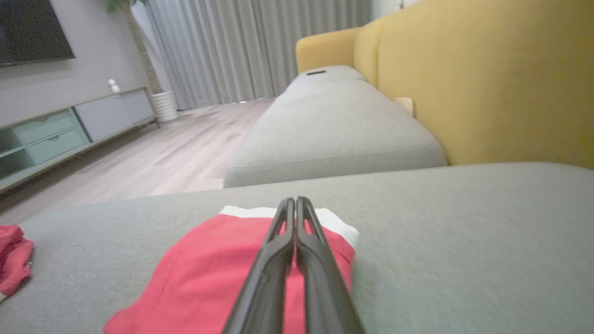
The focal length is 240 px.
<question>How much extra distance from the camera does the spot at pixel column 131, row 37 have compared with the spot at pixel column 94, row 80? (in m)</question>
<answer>0.60 m.</answer>
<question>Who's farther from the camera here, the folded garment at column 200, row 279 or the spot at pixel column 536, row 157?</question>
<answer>The spot at pixel column 536, row 157.</answer>
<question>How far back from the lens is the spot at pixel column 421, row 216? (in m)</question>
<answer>0.26 m.</answer>
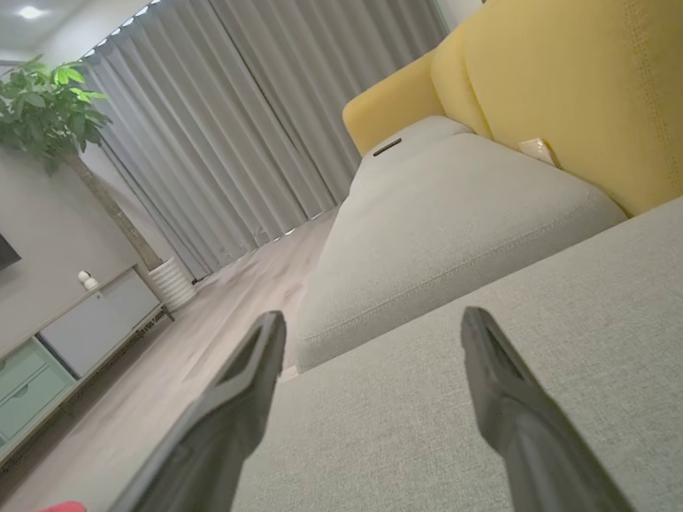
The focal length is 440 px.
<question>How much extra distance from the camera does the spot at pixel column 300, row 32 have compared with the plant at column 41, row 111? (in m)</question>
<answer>0.49 m.</answer>
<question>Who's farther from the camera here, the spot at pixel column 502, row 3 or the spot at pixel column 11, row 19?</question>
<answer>The spot at pixel column 11, row 19.</answer>
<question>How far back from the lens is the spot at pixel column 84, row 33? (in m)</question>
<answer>3.69 m.</answer>
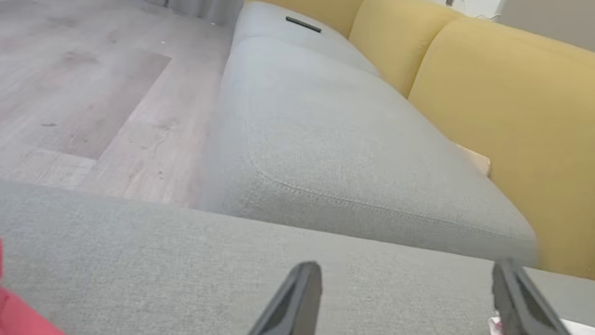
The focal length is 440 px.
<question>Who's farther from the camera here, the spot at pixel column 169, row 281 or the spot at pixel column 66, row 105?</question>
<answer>The spot at pixel column 66, row 105.</answer>
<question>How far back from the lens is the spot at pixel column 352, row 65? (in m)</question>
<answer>1.56 m.</answer>
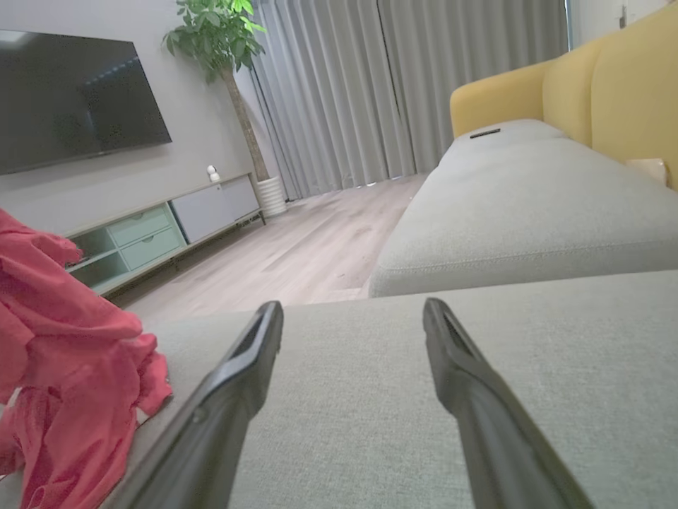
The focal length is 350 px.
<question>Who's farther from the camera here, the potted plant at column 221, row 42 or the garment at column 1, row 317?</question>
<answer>The potted plant.</answer>
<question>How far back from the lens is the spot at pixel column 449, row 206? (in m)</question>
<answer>0.77 m.</answer>
